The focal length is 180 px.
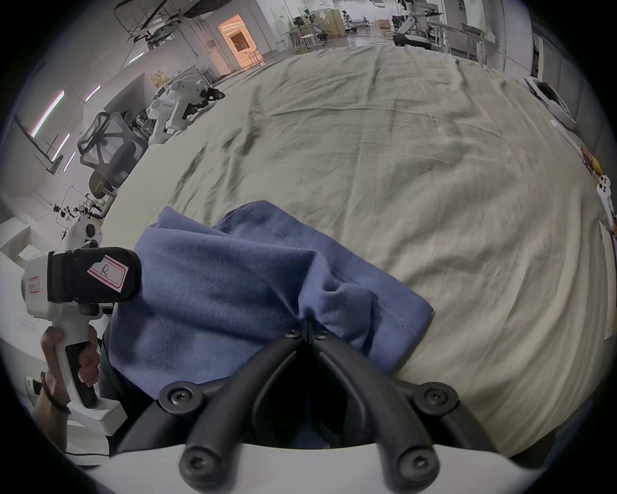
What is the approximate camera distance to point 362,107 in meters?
0.183

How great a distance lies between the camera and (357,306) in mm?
97

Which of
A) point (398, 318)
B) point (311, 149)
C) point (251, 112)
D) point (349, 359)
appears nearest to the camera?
point (349, 359)

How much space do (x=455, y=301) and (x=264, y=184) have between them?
0.182 meters

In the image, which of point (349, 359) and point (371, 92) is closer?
point (349, 359)

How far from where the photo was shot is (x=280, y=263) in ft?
0.369

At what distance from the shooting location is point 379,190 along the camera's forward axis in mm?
130

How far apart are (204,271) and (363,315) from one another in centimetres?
11.0

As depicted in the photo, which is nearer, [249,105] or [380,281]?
[380,281]

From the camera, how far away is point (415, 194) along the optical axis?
0.120m

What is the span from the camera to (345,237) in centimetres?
12.3

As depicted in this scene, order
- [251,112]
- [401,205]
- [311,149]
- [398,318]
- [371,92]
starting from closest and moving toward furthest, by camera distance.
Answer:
[398,318], [401,205], [311,149], [371,92], [251,112]

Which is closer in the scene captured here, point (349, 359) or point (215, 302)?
point (349, 359)

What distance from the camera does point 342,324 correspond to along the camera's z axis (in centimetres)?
9.2

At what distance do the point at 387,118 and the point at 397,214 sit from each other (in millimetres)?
135

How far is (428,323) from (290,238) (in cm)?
10.8

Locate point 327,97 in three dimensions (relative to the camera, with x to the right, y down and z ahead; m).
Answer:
(0.029, -0.226, 0.215)

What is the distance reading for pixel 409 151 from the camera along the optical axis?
13.6 cm

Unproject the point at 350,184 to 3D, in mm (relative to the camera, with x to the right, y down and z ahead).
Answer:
(34, -50, 139)

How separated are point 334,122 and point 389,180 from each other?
0.111 meters

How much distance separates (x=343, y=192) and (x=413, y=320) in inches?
4.09

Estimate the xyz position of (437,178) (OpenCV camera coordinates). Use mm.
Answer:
(106, -57, 119)

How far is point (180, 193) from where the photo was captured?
0.222m
